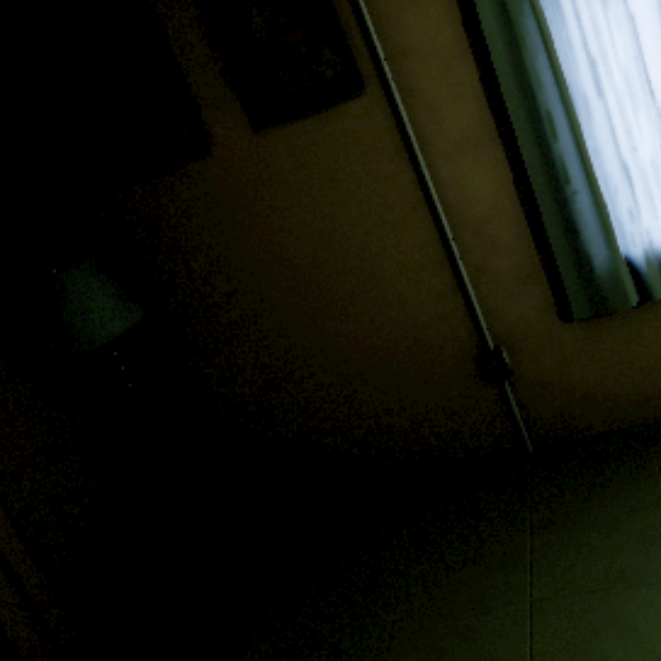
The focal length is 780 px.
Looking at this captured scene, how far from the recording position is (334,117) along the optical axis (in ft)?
9.89

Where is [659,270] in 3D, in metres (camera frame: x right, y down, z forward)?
(1.26, -0.24, 2.95)

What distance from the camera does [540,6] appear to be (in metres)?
2.62

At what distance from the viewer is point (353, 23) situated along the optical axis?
2840 millimetres

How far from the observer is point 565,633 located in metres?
2.51

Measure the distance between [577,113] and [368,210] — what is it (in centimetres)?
88

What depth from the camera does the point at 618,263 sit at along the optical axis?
2.95 m

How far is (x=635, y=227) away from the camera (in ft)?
9.44

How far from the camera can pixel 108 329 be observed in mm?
3092

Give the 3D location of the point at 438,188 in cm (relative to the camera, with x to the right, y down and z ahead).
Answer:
(43, -58, 305)

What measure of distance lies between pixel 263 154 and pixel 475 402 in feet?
4.61

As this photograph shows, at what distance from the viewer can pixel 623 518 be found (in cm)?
285

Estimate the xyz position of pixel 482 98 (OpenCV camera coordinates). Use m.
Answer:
(0.57, -0.88, 2.86)

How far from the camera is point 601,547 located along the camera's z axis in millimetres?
2769
